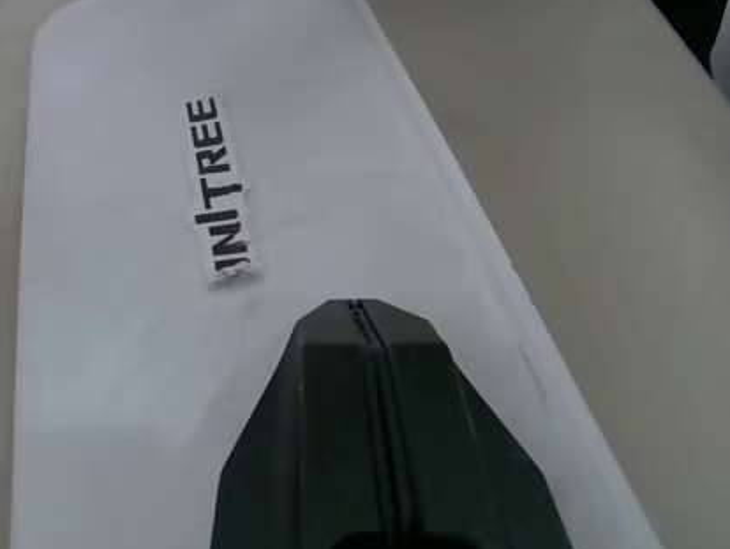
In three-dimensional space, how far apart are the surface at (327, 468) and the lid @ (274, 154)? Report lengths in cm. No need to be exact.
8 cm
So how far away from us is the lid @ (274, 154) in this picture? Report lengths in cm. No need to be exact.
12 cm
the surface at (402, 426) or the surface at (409, 101) nearer to camera
the surface at (402, 426)
closest to cam between the surface at (327, 468) and the surface at (304, 191)?
the surface at (327, 468)
How far back from the lens is the surface at (163, 311)? Report lengths in cm. No need to be exact.
11 cm
Can you tell me which is farther away, the surface at (572, 391) or the surface at (342, 406)?
the surface at (572, 391)
Now find how far the surface at (342, 406) is from the surface at (409, 101). Report lengths in cm. No need to be exact.
8 cm
How far apart, point to point, are the surface at (163, 311) and the surface at (572, 391)? Report lengths in cm. No need to be exact.
6 cm
